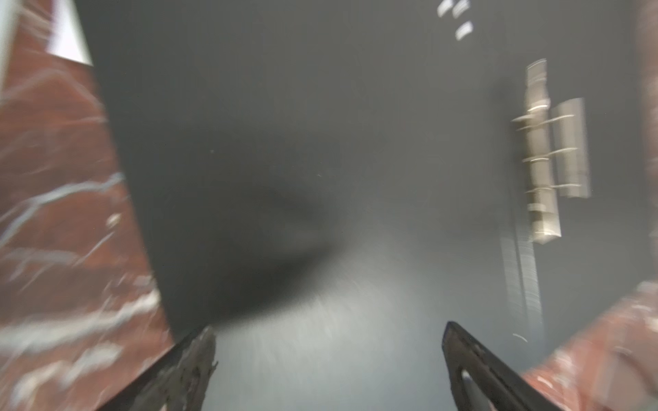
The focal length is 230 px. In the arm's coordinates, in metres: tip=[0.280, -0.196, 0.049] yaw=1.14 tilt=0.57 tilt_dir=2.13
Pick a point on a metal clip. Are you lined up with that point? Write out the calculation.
Metal clip: at (567, 122)
Going straight down, the gripper lands at: (301, 298)
Offset right in the picture ≈ 0.257 m
Offset up in the picture ≈ 0.124 m
Picture right, in the arm's axes = (cos(yaw), sin(yaw)) = (cos(1.14), sin(1.14)) = (0.418, 0.909)
Picture up, in the arm's axes = (-sin(yaw), cos(yaw)) = (-0.909, 0.418)
Move = offset right × picture right + offset up × picture up = 0.257 × (0.418, 0.909) + 0.124 × (-0.909, 0.418) = (-0.005, 0.285) m
New position = tip + move = (0.280, -0.196) + (-0.005, 0.285) = (0.275, 0.089) m
Distance to move = √((-0.005)² + 0.285²) = 0.285 m
Lined up (within 0.02 m)? 0.285 ≥ 0.02, so no
